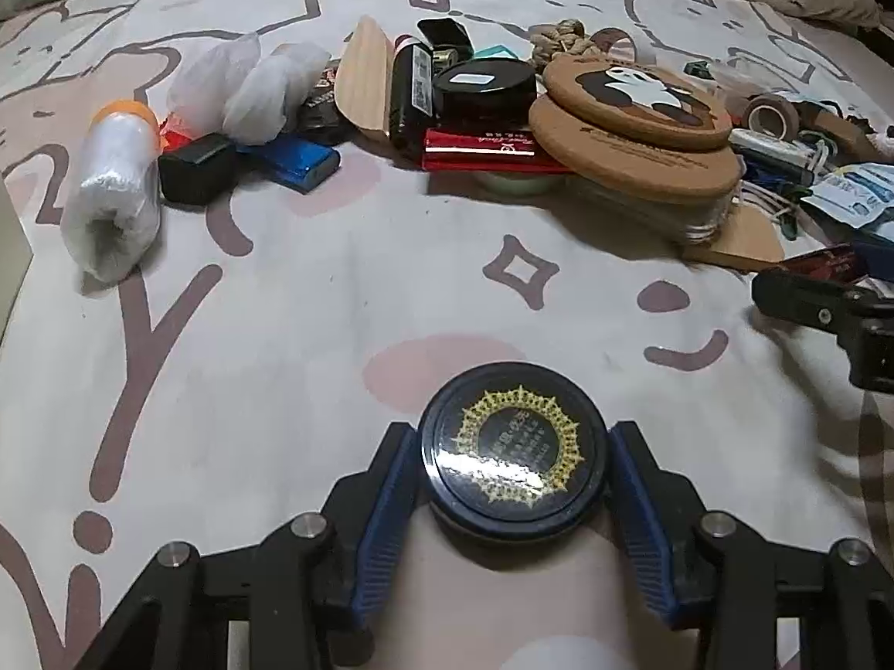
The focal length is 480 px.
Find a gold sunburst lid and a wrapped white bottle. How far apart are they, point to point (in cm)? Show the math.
Gold sunburst lid: pixel (514, 453), depth ≈ 11.0 cm
Wrapped white bottle: pixel (116, 186), depth ≈ 12.3 cm
Difference across the image ≈ 16.3 cm
Depth difference = 12.3 - 11.0 = 1.3 cm
Distance = √(difference across the image² + depth difference²) = √(16.3² + 1.3²) = 16.4 cm
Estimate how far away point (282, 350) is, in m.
0.14
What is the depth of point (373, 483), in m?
0.09
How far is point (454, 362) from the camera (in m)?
0.14
